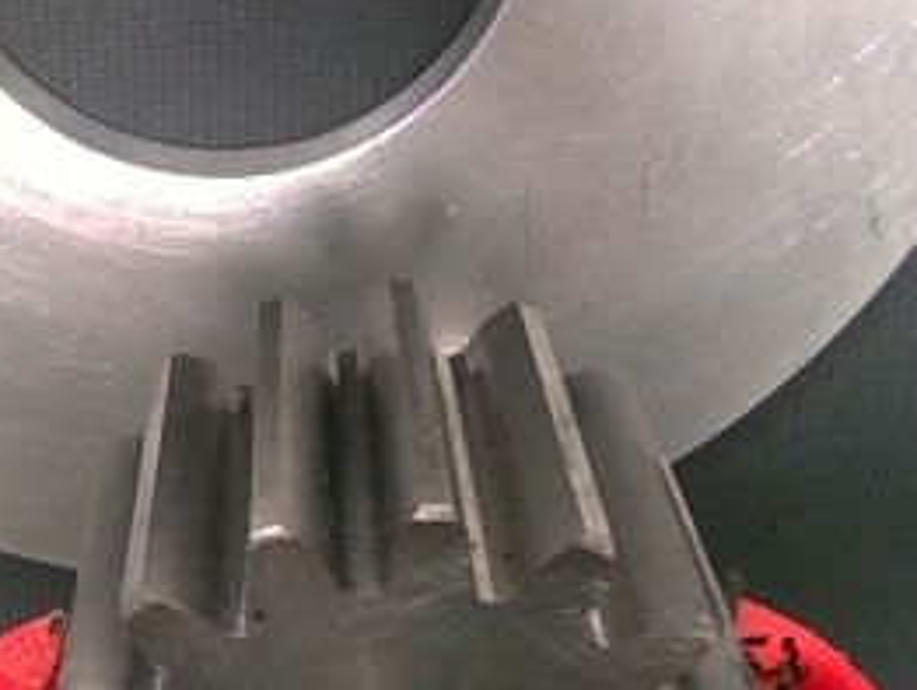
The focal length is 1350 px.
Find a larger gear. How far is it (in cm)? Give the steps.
Location: (404, 684)
Edge pixels: (73, 644), (730, 624)
Apparent size = sqrt((730 - 73)**2 + (644 - 624)**2) = 657 px
Actual size ~ 3.7 cm
Depth = focal length * actual size / apparent size = 1350 * 3.7 / 657 = 7.6 cm
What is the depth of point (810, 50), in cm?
11.0
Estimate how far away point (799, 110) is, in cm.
11.3
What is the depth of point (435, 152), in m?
0.115
